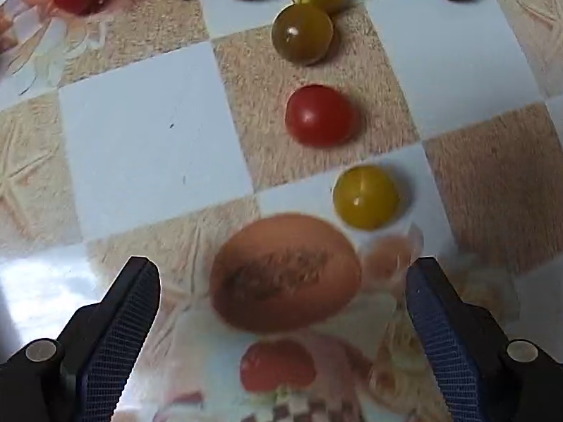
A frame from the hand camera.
Input: What distance separates the red cherry tomato at column 319, row 115 from the camera, in metres? Use a full sentence.
Output: From the lens, the red cherry tomato at column 319, row 115 is about 0.142 meters away.
Input: What's the red cherry tomato at column 319, row 115's width, in metres? Use a full sentence.
Output: A grasp on the red cherry tomato at column 319, row 115 requires a jaw opening of about 0.024 meters.
